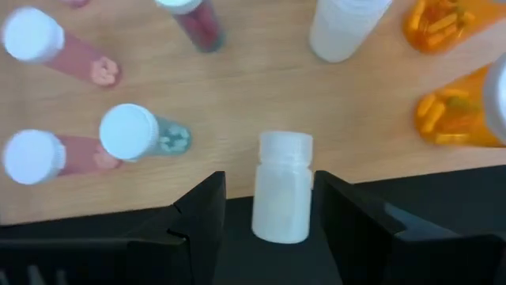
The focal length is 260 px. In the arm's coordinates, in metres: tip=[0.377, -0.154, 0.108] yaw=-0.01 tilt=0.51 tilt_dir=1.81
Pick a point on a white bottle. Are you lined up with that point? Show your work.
White bottle: at (282, 186)
Where the gripper would land: (278, 183)
Offset right in the picture ≈ 0.002 m
Offset up in the picture ≈ -0.002 m
Picture right, in the arm's axes = (cos(yaw), sin(yaw)) = (cos(-0.01), sin(-0.01)) = (1.000, -0.010)
Picture up, in the arm's axes = (-sin(yaw), cos(yaw)) = (0.010, 1.000)
Move = offset right × picture right + offset up × picture up = 0.002 × (1.000, -0.010) + (-0.002) × (0.010, 1.000) = (0.002, -0.002) m
New position = tip + move = (0.377, -0.154) + (0.002, -0.002) = (0.379, -0.156) m
Length of the move = √(0.002² + (-0.002)²) = 0.003 m
Lined up (within 0.02 m)? 0.003 < 0.02, so yes
